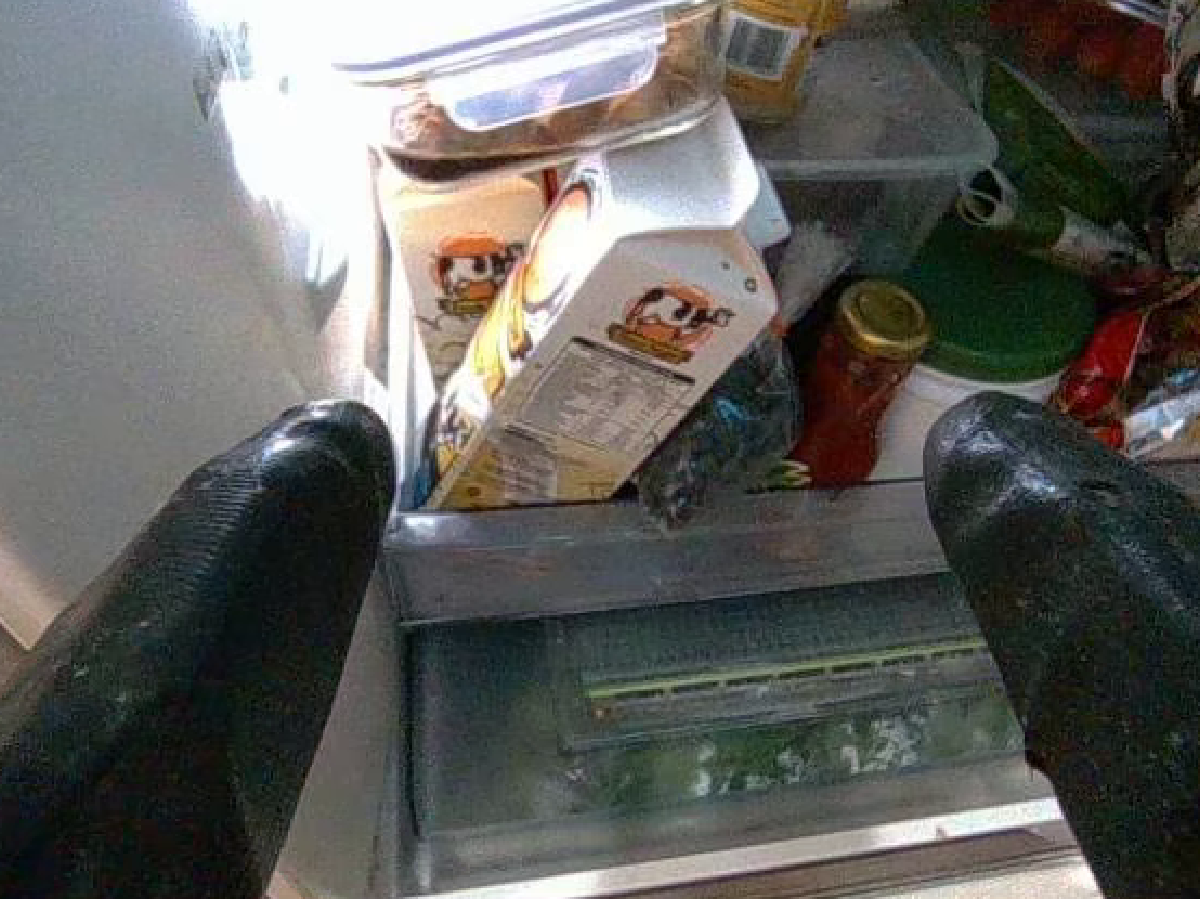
Question: If I drew a straight line from the gold lid to the milk carton, how long would it be? No need to be exact.
Answer: 12 cm

Question: Planning a pinch grasp: is the gold lid narrower than the 9.1 cm finger gap? (yes/no)
Answer: yes

